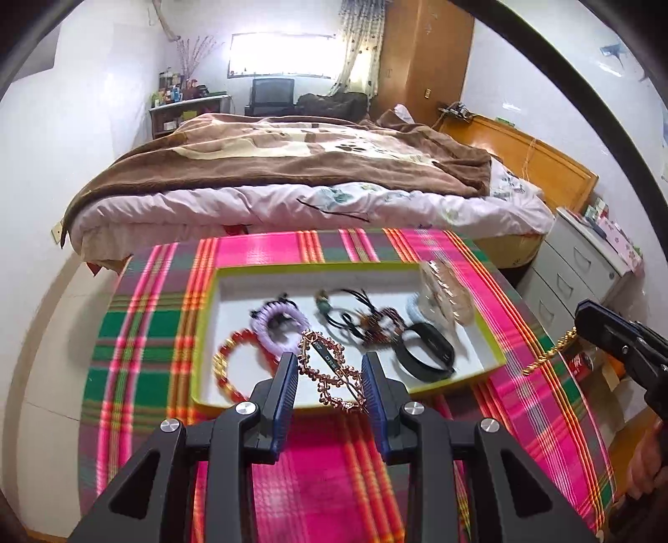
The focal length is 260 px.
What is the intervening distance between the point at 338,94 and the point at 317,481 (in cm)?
283.9

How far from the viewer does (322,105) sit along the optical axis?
6.320 feet

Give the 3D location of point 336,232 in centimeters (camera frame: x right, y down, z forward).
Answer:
(0.8, -9.2, 38.8)

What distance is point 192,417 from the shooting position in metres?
0.171

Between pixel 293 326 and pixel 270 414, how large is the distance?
167 millimetres

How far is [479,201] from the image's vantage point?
0.793 m

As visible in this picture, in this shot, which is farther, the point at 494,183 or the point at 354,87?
the point at 354,87

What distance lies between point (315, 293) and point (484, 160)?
4.413 feet

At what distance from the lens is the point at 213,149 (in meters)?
0.740

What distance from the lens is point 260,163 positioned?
0.724m

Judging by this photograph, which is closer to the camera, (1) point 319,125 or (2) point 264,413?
(2) point 264,413

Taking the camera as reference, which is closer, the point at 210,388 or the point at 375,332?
the point at 210,388

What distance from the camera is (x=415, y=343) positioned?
0.252 m

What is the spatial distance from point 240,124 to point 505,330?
4.405ft

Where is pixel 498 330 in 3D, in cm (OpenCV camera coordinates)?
(22.0, 5.0, 28.3)

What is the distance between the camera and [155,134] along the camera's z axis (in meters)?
1.641

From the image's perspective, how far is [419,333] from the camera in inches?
9.81
